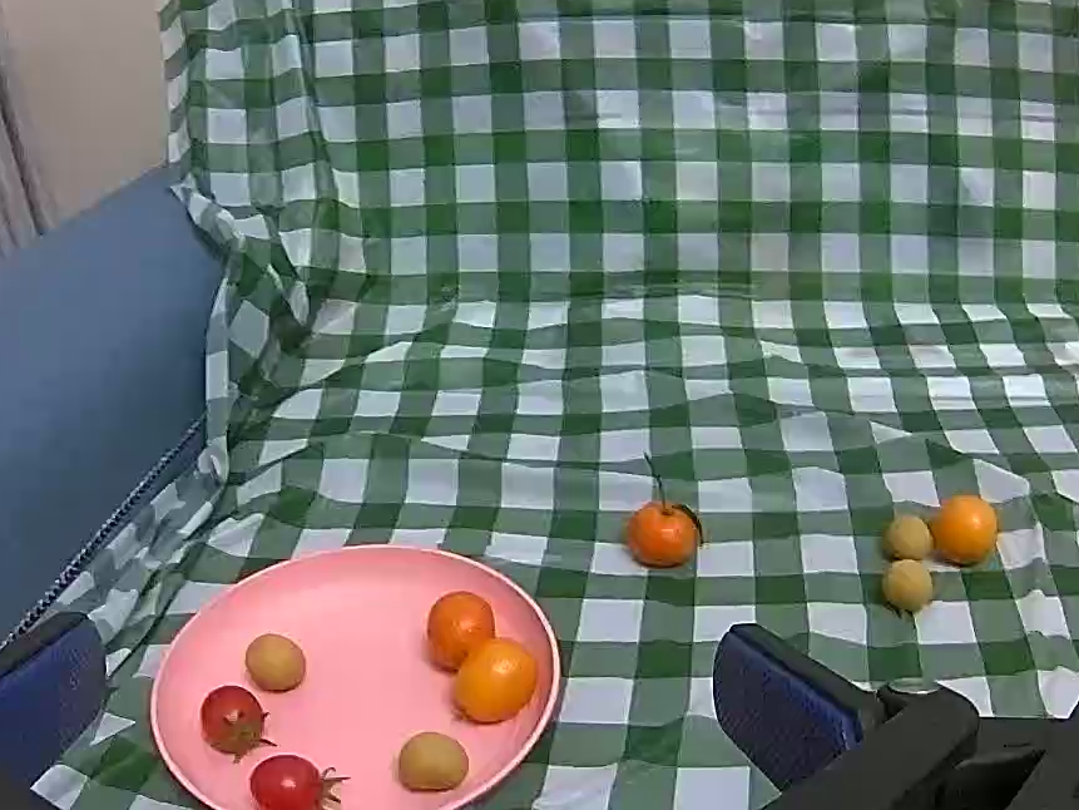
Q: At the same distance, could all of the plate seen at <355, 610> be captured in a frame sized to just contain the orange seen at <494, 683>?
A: no
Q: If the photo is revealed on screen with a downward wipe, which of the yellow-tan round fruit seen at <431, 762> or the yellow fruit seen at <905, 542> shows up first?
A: the yellow fruit
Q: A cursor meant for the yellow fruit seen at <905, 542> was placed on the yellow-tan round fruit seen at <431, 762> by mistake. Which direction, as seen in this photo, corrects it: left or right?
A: right
